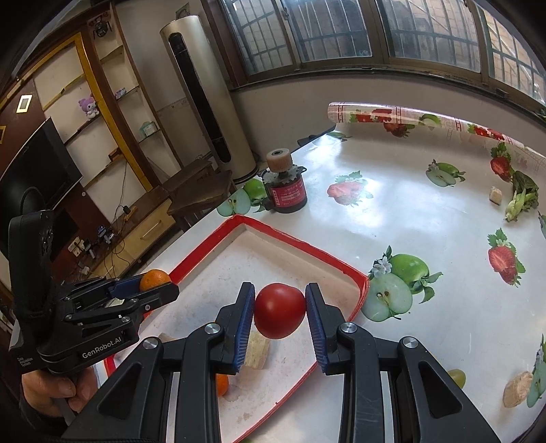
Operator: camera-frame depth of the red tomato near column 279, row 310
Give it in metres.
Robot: 0.109 metres
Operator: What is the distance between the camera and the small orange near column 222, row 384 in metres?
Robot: 0.147 metres
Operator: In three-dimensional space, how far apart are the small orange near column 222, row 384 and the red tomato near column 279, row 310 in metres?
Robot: 0.112 metres
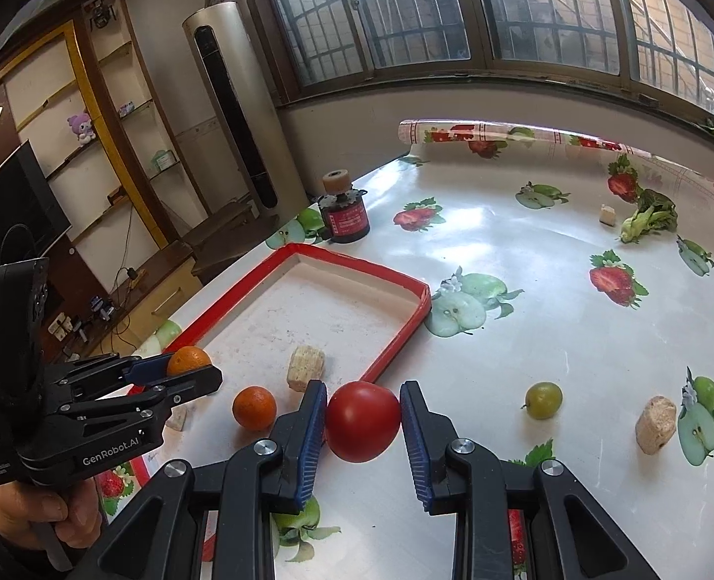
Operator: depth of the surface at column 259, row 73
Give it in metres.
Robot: 1.484 metres
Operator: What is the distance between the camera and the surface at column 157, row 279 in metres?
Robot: 1.506 metres
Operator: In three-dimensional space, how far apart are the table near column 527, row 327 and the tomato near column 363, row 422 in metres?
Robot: 0.195 metres
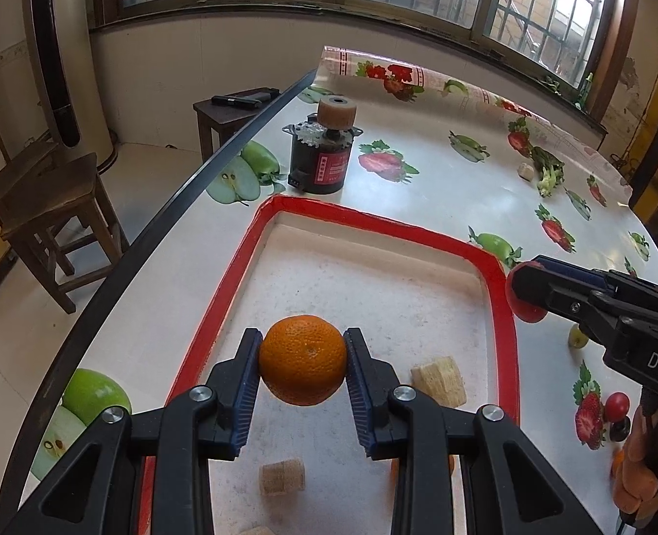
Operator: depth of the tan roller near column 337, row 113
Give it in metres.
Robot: 0.229 metres
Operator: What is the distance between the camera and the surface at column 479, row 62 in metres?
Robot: 0.897 metres
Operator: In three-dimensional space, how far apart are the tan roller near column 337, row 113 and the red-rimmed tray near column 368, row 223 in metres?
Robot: 0.097 metres
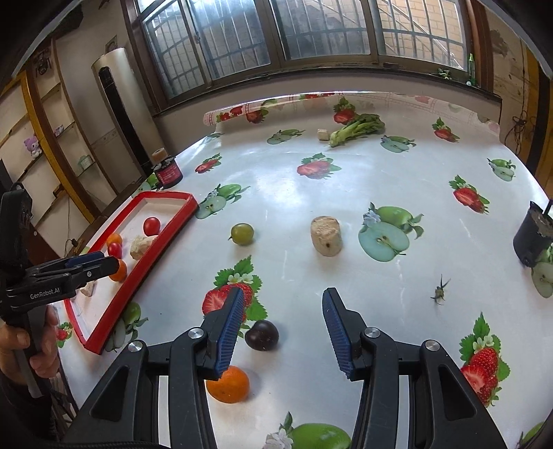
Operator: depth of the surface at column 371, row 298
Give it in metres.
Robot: 0.181 metres
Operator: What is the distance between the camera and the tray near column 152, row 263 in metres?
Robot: 0.263 metres
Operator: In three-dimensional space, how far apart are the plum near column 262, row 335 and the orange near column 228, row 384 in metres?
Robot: 0.050 metres
